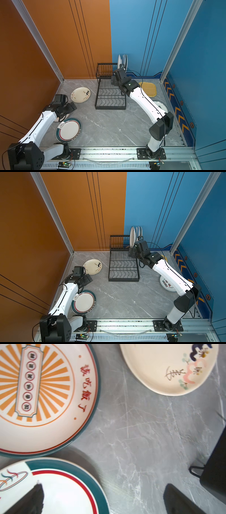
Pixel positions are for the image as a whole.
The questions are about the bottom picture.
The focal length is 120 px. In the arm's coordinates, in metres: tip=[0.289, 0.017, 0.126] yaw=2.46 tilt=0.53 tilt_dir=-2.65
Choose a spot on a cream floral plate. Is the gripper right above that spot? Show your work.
Cream floral plate: at (167, 351)
Going straight down, the gripper lands at: (90, 454)
Offset right in the image ≈ 0.140 m
Offset up in the image ≈ 0.172 m
Image right, in the arm's axes = (cos(yaw), sin(yaw)) = (cos(2.46), sin(2.46)) = (-0.777, 0.630)
Image up, in the arm's axes = (-sin(yaw), cos(yaw)) = (-0.630, -0.777)
Move = offset right × image right + offset up × image up = 0.140 × (-0.777, 0.630) + 0.172 × (-0.630, -0.777) = (-0.217, -0.045) m
Target = tip + move = (0.289, 0.017) + (-0.217, -0.045) = (0.072, -0.028) m
Distance to move = √((-0.217)² + (-0.045)²) = 0.222 m
Lined up (within 0.02 m)? 0.222 ≥ 0.02, so no
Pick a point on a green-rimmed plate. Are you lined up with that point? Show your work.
Green-rimmed plate: at (66, 503)
Going straight down, the gripper lands at: (90, 454)
Offset right in the image ≈ -0.039 m
Offset up in the image ≈ -0.070 m
Image right, in the arm's axes = (cos(yaw), sin(yaw)) = (cos(2.46), sin(2.46)) = (-0.777, 0.630)
Image up, in the arm's axes = (-sin(yaw), cos(yaw)) = (-0.630, -0.777)
Move = offset right × image right + offset up × image up = -0.039 × (-0.777, 0.630) + (-0.070) × (-0.630, -0.777) = (0.074, 0.030) m
Target = tip + move = (0.289, 0.017) + (0.074, 0.030) = (0.363, 0.047) m
Distance to move = √(0.074² + 0.030²) = 0.080 m
Lined up (within 0.02 m)? 0.080 ≥ 0.02, so no
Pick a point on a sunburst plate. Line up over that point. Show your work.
Sunburst plate: at (16, 381)
Going straight down, the gripper lands at: (90, 454)
Offset right in the image ≈ -0.106 m
Offset up in the image ≈ 0.105 m
Image right, in the arm's axes = (cos(yaw), sin(yaw)) = (cos(2.46), sin(2.46)) = (-0.777, 0.630)
Image up, in the arm's axes = (-sin(yaw), cos(yaw)) = (-0.630, -0.777)
Move = offset right × image right + offset up × image up = -0.106 × (-0.777, 0.630) + 0.105 × (-0.630, -0.777) = (0.016, -0.148) m
Target = tip + move = (0.289, 0.017) + (0.016, -0.148) = (0.305, -0.131) m
Distance to move = √(0.016² + (-0.148)²) = 0.149 m
Lined up before moving (within 0.02 m)? 0.149 ≥ 0.02, so no
